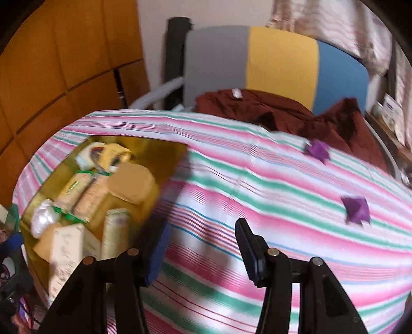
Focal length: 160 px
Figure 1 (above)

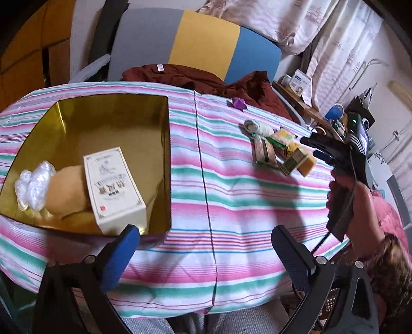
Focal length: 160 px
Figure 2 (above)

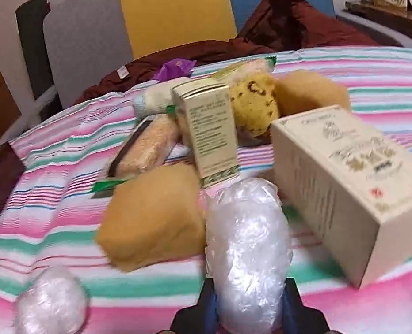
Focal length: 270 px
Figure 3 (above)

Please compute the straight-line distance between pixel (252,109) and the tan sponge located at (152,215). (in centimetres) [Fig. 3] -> 11.7 cm.
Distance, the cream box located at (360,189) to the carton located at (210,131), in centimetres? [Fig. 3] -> 10.4 cm.
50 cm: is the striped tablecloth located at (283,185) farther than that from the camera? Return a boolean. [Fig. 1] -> False
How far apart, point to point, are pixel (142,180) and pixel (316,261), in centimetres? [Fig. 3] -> 11.7 cm.
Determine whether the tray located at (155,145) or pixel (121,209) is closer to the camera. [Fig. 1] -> Pixel (121,209).
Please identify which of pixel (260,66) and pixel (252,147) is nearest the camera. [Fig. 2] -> Pixel (252,147).
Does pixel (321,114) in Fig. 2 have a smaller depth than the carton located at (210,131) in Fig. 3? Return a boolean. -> False
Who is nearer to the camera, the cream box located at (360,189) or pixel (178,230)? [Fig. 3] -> The cream box located at (360,189).
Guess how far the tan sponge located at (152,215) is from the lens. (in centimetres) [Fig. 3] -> 14.0 cm.
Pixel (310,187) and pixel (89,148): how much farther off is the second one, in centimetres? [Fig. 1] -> 5.0 cm.
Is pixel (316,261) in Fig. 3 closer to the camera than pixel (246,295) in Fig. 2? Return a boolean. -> True
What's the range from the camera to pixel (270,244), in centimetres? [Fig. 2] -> 22.1 cm.
